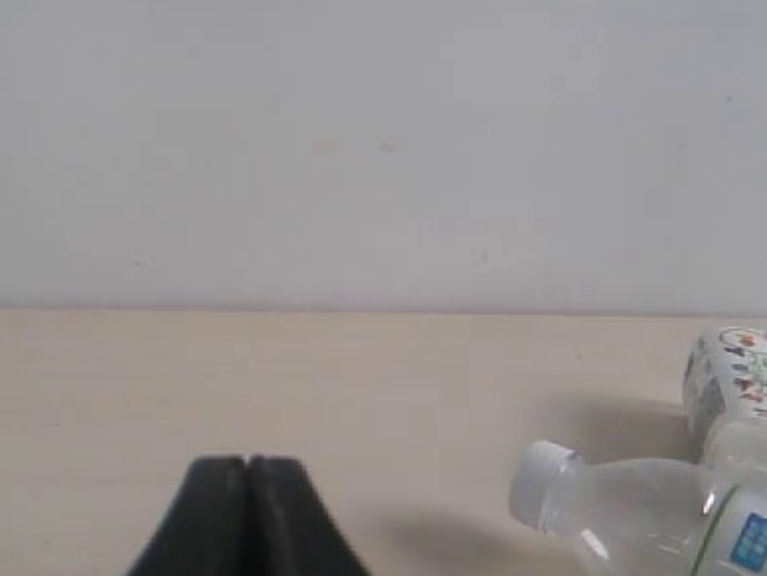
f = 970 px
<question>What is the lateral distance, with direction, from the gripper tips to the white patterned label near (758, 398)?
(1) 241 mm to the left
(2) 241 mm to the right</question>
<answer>(2)</answer>
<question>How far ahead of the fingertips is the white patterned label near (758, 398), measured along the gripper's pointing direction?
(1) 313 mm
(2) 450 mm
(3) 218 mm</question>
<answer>(1)</answer>
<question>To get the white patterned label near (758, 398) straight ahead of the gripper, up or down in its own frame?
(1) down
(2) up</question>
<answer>(1)</answer>
